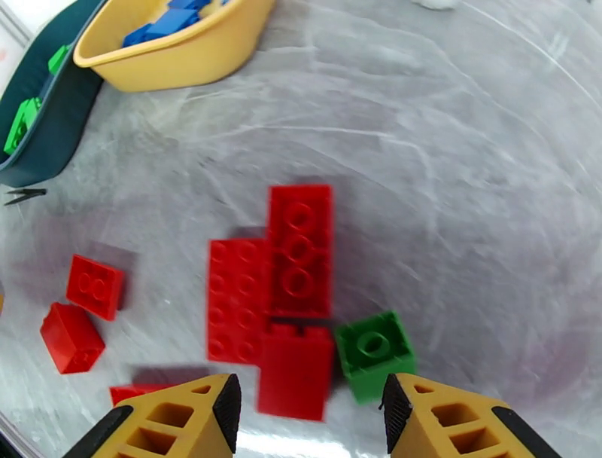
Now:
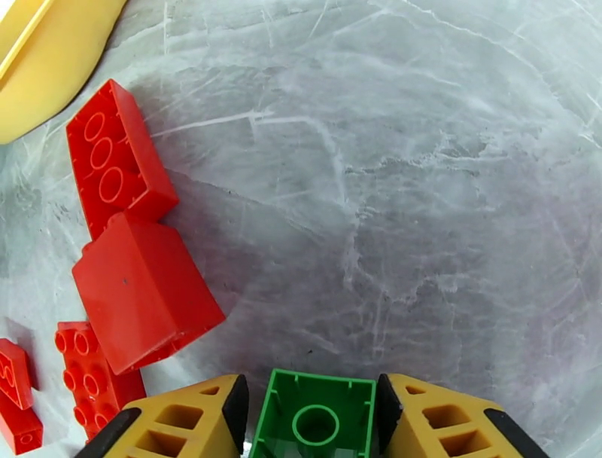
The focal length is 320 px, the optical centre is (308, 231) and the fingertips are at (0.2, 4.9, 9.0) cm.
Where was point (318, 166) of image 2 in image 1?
[419, 173]
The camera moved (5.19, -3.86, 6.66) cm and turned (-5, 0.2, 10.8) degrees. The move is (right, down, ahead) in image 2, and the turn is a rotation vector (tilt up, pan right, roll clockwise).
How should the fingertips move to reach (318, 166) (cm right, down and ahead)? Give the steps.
Match in image 1: (419, 173)
Lens distortion: too large to triangulate
Estimated depth ~ 10.5 cm
Right of the camera = (x - centre x) * depth / focal length = (318 - 308) * 10.5 / 320 = 0.3 cm
Down from the camera = (y - centre y) * depth / focal length = (166 - 231) * 10.5 / 320 = -2.1 cm
From the fingertips = (right, down, depth) - fingertips = (0.3, -2.1, 10.5) - (0.2, 4.9, 9.0) = (0.1, -7.0, 1.5) cm
Between the fingers? no
